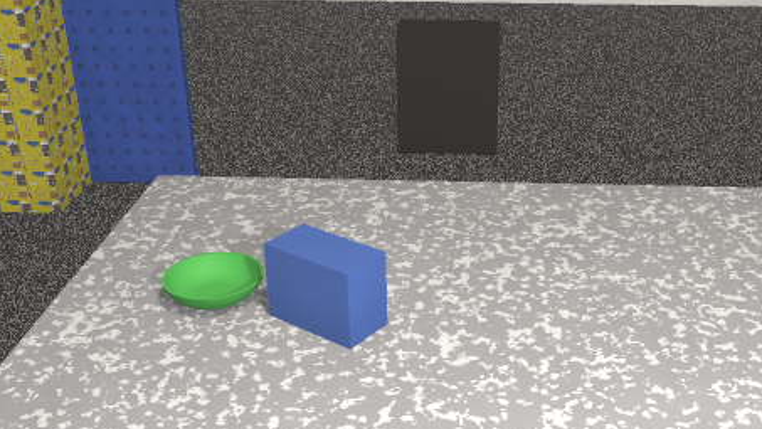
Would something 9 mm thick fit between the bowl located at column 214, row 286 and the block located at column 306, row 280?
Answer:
Yes
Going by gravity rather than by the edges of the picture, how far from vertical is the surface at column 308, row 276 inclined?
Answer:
0°
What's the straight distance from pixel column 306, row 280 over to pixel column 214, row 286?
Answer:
145 mm
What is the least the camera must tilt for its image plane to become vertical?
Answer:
25°
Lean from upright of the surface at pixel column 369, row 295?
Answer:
0°
